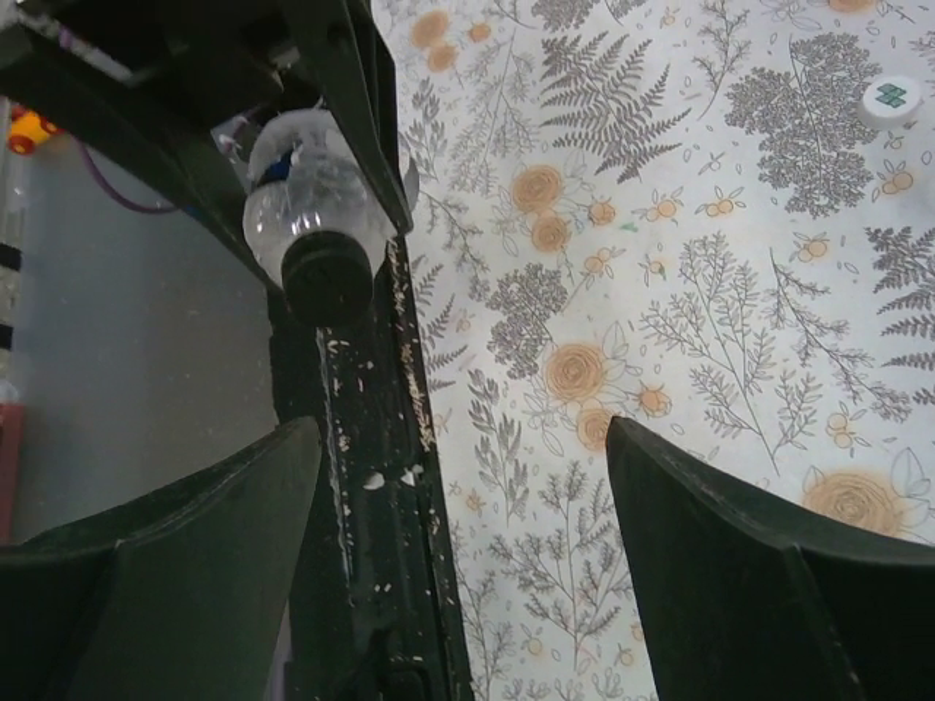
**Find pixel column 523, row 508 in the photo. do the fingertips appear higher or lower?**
Higher.

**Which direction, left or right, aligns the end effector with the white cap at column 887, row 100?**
Right.

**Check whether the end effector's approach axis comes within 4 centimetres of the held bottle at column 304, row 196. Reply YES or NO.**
NO.

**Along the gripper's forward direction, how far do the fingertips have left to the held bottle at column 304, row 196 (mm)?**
Roughly 96 millimetres.

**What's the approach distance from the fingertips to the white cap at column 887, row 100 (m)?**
Roughly 0.253 metres.

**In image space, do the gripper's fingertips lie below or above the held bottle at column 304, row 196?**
Below.

